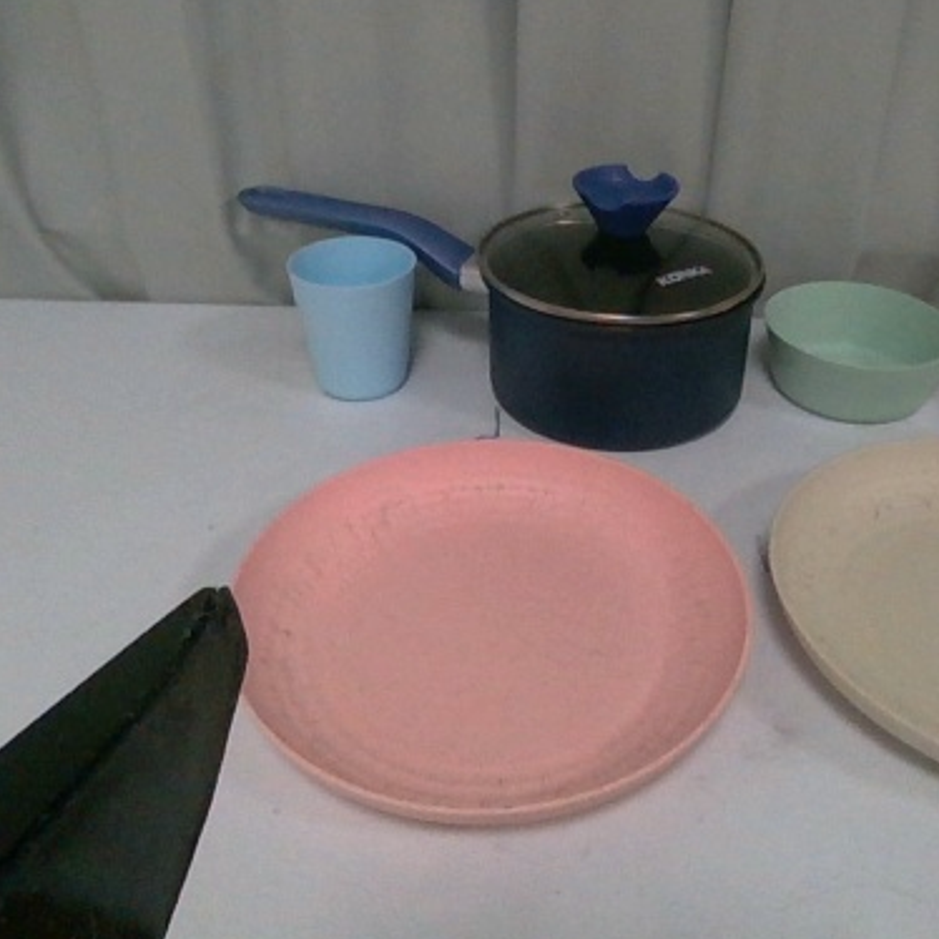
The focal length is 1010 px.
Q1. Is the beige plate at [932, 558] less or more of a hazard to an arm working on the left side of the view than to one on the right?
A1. less

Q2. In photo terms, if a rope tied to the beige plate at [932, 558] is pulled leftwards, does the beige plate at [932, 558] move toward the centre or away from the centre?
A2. toward the centre

